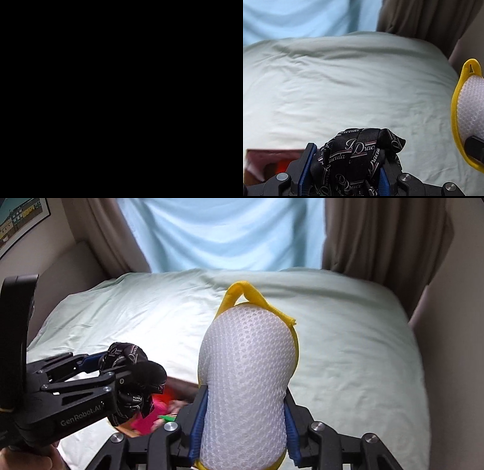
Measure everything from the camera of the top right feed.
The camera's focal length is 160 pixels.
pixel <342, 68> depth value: 625 mm
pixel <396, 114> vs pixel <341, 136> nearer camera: pixel <341, 136>
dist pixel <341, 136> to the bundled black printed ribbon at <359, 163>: 19 mm
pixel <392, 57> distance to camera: 711 mm
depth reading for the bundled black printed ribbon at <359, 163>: 79 mm
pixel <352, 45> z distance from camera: 687 mm
